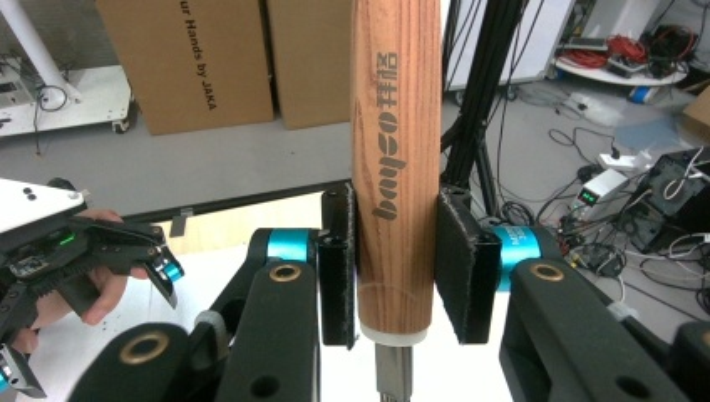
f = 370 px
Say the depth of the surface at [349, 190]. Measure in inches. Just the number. 3.9
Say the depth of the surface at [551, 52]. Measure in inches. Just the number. 82.8
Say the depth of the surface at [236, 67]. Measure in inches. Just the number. 68.2
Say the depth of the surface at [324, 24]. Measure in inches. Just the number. 62.9
